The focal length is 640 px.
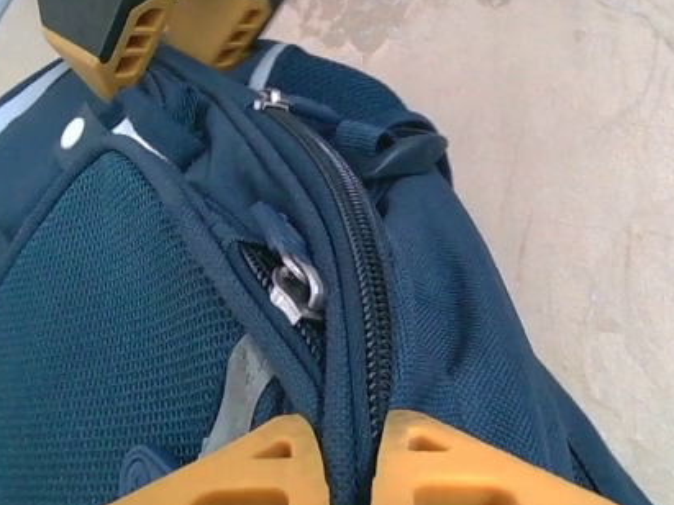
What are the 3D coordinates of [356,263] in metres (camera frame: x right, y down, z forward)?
(0.003, 0.002, 0.105)

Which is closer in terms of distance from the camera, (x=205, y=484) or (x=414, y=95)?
(x=205, y=484)

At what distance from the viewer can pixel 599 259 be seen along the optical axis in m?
0.276

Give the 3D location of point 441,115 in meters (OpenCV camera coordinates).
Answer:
(0.058, -0.076, 0.350)

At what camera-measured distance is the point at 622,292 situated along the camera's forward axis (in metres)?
0.265

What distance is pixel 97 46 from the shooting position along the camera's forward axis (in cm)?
23.0

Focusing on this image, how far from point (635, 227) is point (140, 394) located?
8.84 inches

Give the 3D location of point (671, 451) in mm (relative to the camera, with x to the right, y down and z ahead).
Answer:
(119, 71, 230)

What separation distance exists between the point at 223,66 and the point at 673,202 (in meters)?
0.210

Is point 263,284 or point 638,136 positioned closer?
point 263,284

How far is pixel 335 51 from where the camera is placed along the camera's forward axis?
0.410 m

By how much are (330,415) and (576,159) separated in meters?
0.258

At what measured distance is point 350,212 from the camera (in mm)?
115

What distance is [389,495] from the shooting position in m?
0.069

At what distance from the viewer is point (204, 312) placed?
0.135m

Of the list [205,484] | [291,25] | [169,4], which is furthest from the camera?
[291,25]

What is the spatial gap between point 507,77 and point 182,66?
0.189 meters

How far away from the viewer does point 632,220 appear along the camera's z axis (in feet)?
0.919

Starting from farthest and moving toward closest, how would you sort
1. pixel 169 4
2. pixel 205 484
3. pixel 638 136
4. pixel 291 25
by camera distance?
pixel 291 25 > pixel 638 136 > pixel 169 4 > pixel 205 484

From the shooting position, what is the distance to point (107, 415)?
148 mm

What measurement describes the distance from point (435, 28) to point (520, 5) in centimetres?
5.3

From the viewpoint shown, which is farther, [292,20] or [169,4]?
[292,20]
